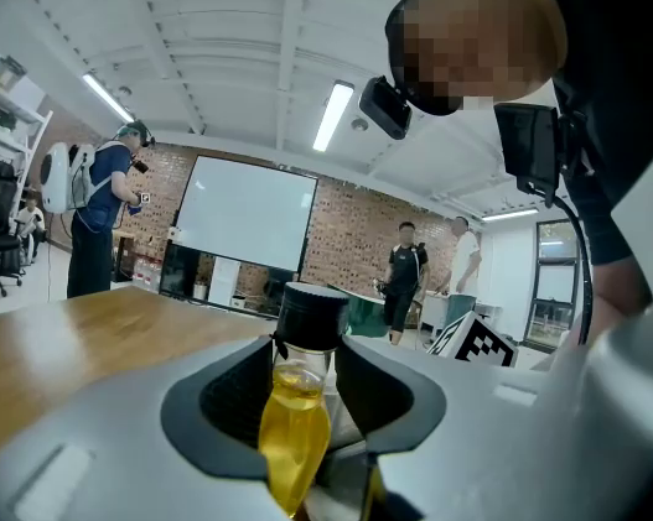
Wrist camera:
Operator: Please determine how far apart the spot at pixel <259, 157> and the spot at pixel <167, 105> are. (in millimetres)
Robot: 1861
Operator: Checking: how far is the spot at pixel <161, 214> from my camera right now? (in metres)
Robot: 2.257
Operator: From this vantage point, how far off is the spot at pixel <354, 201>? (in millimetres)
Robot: 3232
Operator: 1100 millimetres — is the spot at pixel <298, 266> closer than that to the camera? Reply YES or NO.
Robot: NO.
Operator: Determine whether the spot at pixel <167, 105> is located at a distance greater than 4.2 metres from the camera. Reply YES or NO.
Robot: NO.
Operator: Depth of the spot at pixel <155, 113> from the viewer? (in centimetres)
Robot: 189.5
